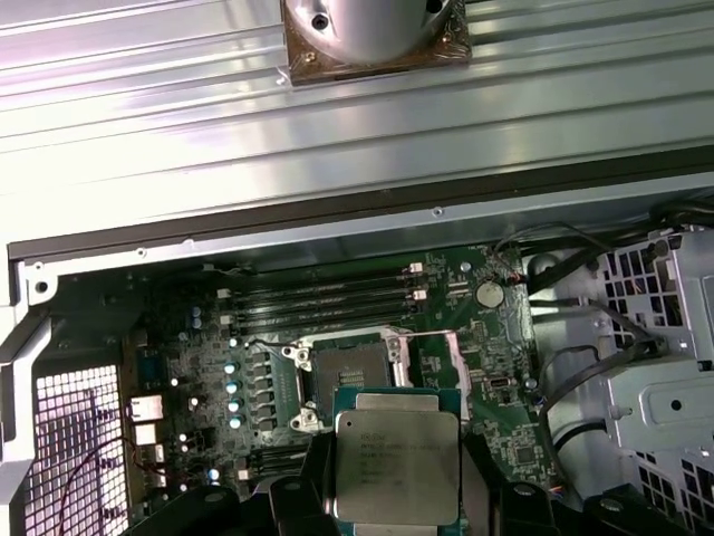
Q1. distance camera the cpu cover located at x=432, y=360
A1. approximately 33.9 cm

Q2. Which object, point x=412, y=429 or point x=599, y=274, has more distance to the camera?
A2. point x=599, y=274

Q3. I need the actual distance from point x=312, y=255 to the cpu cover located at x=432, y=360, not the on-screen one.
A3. approximately 12.1 cm

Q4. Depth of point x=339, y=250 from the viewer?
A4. approximately 31.1 cm

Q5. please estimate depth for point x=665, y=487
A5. approximately 29.9 cm

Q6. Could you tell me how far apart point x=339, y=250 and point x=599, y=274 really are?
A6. approximately 20.9 cm

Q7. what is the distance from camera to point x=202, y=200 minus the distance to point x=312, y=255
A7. approximately 6.1 cm

